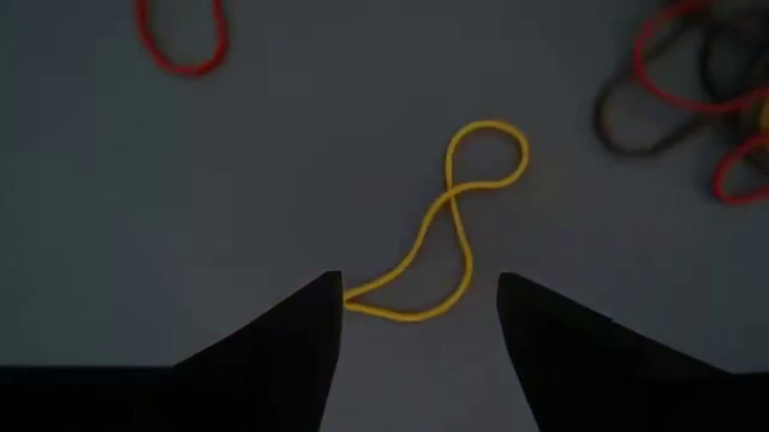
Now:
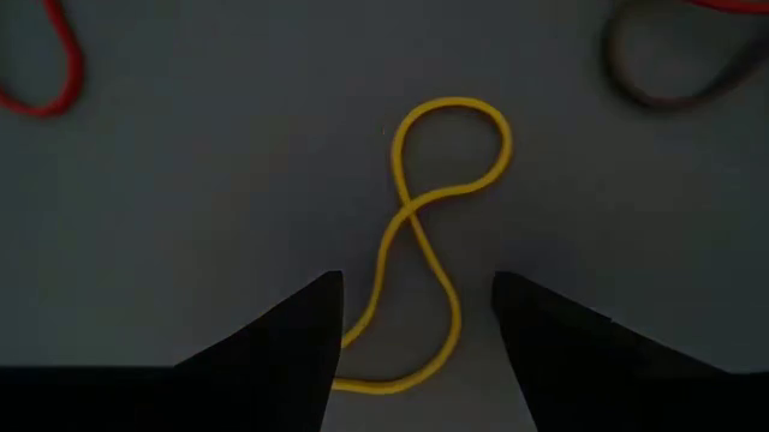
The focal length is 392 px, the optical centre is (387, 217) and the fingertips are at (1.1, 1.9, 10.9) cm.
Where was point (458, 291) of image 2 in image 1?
[473, 254]
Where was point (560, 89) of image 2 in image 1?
[564, 130]
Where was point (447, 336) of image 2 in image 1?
[459, 284]
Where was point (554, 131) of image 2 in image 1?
[556, 156]
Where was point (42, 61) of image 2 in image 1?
[195, 34]
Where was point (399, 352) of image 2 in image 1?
[423, 292]
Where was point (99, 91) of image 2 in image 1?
[233, 64]
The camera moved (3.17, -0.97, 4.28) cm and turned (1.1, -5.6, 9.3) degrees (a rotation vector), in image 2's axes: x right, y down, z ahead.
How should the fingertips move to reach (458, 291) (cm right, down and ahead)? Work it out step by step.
Same point in image 1: (473, 254)
Lens distortion: small
Without the rotation = (473, 254) rotated by (-1.1, 5.6, -9.3) degrees = (520, 245)
Parallax in x = 520 - 458 = 62 px
Pixels from centre = 520 - 387 = 133 px
Depth = (focal length × move right - pixels from centre × move ahead) / parallax = (392 × 3.17 - 133 × 4.28) / 62 = (1242.64 - 569.24) / 62 = 673.4 / 62 = 10.9 cm
Right of the camera = (x - centre x) × depth / focal length = (458 - 387) × 10.9 / 392 = 2.0 cm
Down from the camera = (y - centre y) × depth / focal length = (291 - 217) × 10.9 / 392 = 2.1 cm
From the fingertips = (right, down, depth) - fingertips = (2.0, 2.1, 10.9) - (1.1, 1.9, 10.9) = (0.9, 0.2, 0.0) cm
Is that point where the fingertips would close? yes
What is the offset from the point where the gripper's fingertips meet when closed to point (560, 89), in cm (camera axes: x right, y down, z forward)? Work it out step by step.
Same point in image 1: (564, 130)
Lens distortion: small
Without the rotation = (564, 130) rotated by (-1.1, 5.6, -9.3) degrees = (594, 102)
Parallax in x = 594 - 560 = 34 px
Pixels from centre = 594 - 387 = 207 px
Depth = (focal length × move right - pixels from centre × move ahead) / parallax = (392 × 3.17 - 207 × 4.28) / 34 = (1242.64 - 885.96) / 34 = 356.68 / 34 = 10.5 cm
Right of the camera = (x - centre x) × depth / focal length = (560 - 387) × 10.5 / 392 = 4.6 cm
Down from the camera = (y - centre y) × depth / focal length = (89 - 217) × 10.5 / 392 = -3.4 cm
From the fingertips = (right, down, depth) - fingertips = (4.6, -3.4, 10.5) - (1.1, 1.9, 10.9) = (3.5, -5.3, -0.4) cm
Is that point where the fingertips would close? no
